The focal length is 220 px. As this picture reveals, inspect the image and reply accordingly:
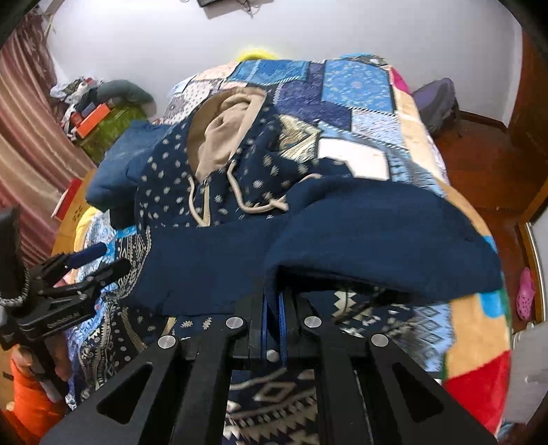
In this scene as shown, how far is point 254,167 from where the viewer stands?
0.247 m

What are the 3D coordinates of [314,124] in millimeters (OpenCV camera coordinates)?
(74, -177, 359)

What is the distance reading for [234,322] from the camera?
71mm

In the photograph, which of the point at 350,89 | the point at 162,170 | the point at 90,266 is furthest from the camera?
the point at 350,89

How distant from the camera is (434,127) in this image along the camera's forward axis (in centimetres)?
92.0

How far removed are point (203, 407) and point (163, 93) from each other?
1.808 metres

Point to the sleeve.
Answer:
(379, 234)

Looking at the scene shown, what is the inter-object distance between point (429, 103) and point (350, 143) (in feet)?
3.763

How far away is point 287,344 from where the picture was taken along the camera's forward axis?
0.064 metres

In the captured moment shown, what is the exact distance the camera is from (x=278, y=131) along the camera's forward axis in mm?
296

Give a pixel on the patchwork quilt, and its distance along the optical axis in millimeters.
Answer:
[362,112], 444 millimeters

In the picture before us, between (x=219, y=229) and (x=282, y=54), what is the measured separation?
1311mm

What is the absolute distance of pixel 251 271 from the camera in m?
0.200

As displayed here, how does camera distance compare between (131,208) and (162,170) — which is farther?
(131,208)

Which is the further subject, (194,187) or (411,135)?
(411,135)

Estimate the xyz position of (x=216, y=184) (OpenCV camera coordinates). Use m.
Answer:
(-0.077, -0.052, 0.279)

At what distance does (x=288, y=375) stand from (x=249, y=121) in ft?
1.087

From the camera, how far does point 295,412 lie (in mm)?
94

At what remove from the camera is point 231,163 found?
0.956 ft
